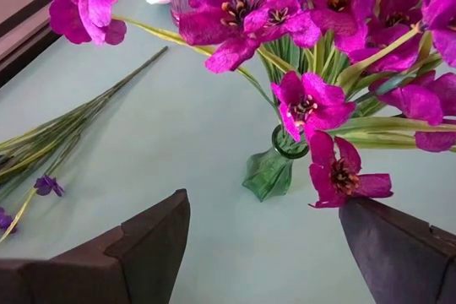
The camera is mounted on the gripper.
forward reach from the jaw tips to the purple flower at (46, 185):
177 mm
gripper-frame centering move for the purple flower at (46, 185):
left 232 mm and down 81 mm
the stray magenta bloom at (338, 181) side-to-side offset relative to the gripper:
right 25 mm
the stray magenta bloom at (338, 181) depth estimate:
99 mm
